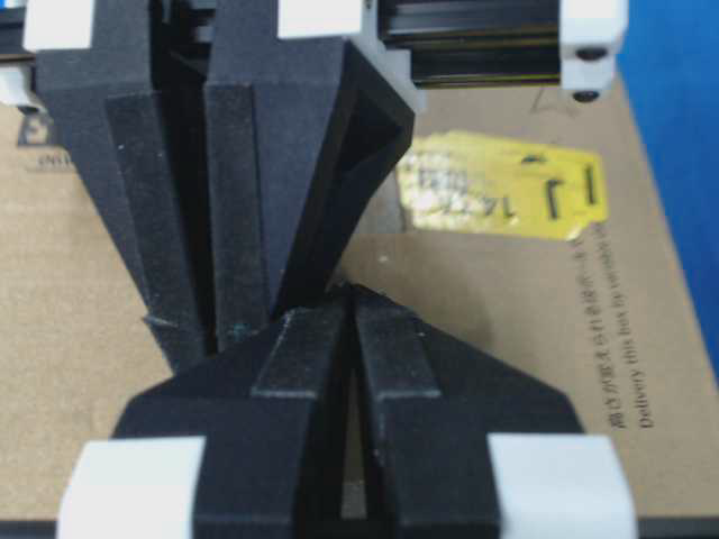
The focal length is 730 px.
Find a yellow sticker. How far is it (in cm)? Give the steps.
Pixel: (501, 192)
Edges: (397, 176), (604, 192)
Size in pixels = sqrt((604 - 397)^2 + (192 - 176)^2) = 208 px
True size: about 6.0 cm
Depth = focal length * true size / size in pixels = 730 * 6.0 / 208 = 21.1 cm
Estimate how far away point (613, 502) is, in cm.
6.6
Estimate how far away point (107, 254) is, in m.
0.182
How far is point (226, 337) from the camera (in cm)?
11.9
